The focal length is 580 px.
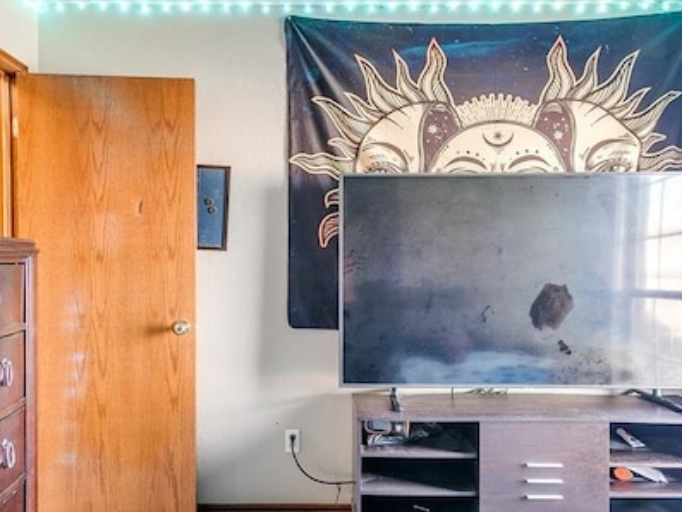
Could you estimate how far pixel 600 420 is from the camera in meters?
2.36

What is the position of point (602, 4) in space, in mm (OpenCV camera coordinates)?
(1191, -1157, 2886)

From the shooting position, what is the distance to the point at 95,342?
2459 millimetres

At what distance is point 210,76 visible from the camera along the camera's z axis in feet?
9.03

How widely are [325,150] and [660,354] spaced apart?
1692 mm

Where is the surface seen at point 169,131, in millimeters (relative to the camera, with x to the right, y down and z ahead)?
(-769, -552, 2537)

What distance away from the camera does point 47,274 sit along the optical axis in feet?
7.97

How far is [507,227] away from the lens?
2.52 metres

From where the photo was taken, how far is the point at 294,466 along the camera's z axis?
274 cm

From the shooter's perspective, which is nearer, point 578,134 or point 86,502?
point 86,502

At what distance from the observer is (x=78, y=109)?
8.14ft

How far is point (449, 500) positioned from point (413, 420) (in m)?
0.55

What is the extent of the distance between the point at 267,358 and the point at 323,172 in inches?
36.4

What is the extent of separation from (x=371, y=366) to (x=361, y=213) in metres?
0.65

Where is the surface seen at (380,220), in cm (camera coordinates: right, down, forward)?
(16, -14, 246)

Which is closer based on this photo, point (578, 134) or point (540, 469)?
point (540, 469)

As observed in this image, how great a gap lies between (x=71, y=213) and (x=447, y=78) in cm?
183

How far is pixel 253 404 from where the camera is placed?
273 cm

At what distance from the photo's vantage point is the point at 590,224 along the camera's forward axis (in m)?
2.55

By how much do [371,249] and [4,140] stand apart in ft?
5.55
